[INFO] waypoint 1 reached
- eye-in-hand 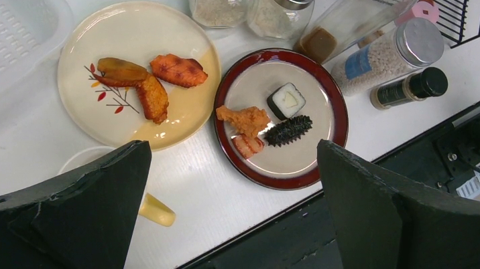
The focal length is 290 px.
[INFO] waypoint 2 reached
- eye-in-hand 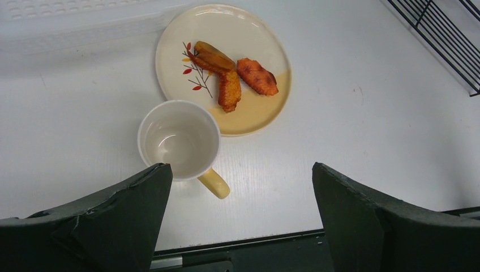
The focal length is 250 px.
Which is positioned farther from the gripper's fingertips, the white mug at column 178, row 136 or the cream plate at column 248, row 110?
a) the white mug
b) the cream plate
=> b
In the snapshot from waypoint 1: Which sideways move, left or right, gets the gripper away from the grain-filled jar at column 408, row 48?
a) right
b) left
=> b
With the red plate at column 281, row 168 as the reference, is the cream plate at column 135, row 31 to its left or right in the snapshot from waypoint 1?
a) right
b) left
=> b
